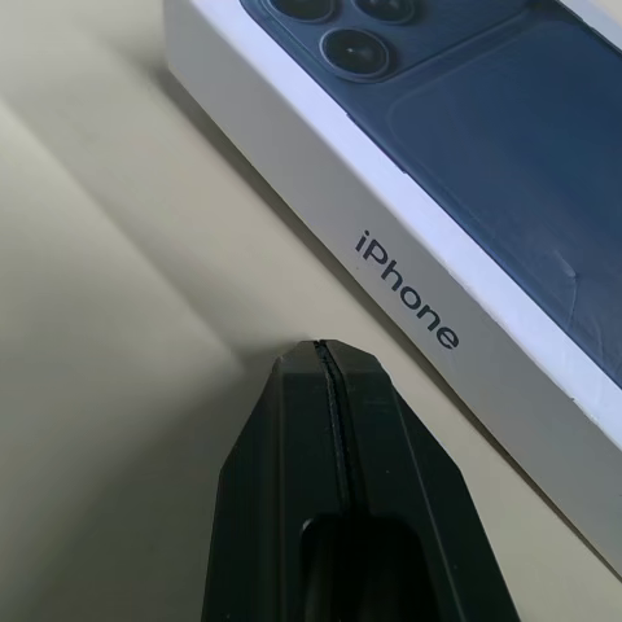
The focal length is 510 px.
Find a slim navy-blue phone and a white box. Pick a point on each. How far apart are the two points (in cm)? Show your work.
Slim navy-blue phone: pixel (500, 122), depth: about 10.2 cm
White box: pixel (590, 447), depth: about 8.2 cm
Gap in the image plane: about 6.1 cm
Depth gap = 10.2 - 8.2 = 2.0 cm
Straight-line distance = sqrt(gap in the image plane^2 + depth gap^2) = sqrt(6.1^2 + 2.0^2) = 6.4 cm
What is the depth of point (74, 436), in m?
0.088
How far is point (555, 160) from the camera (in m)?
0.101
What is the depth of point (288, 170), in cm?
10.2
